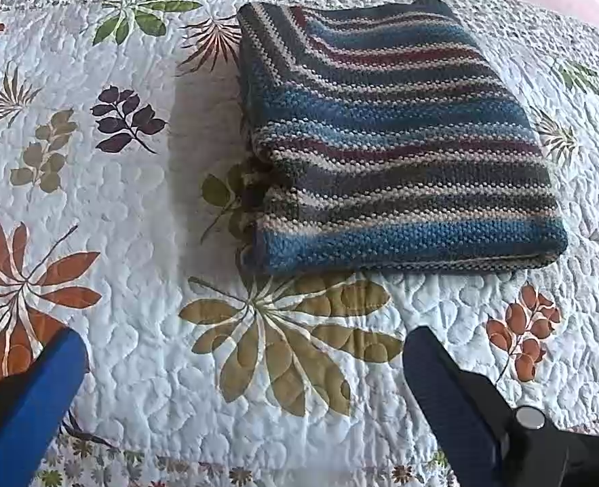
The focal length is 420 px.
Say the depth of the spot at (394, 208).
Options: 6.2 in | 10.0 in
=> 10.0 in
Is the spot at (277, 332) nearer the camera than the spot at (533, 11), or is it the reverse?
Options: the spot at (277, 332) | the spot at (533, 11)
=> the spot at (277, 332)
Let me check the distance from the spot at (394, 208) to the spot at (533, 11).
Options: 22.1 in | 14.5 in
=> 22.1 in
